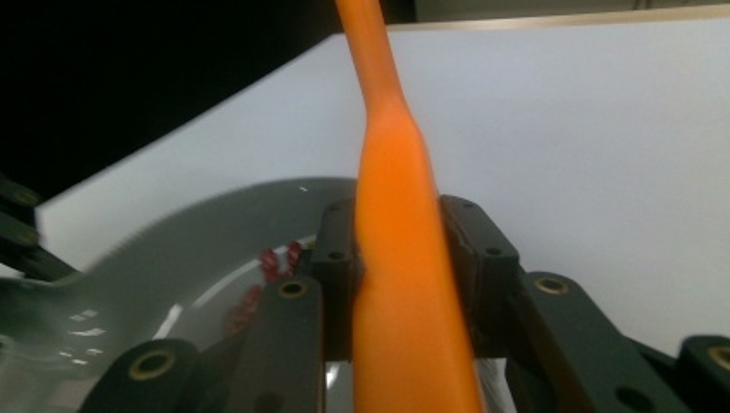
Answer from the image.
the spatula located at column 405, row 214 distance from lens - 9.5 cm
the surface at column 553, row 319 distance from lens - 6.0 cm
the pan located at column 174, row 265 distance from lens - 18.1 cm
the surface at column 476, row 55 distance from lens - 34.3 cm
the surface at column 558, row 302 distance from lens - 6.4 cm
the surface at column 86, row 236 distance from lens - 26.3 cm
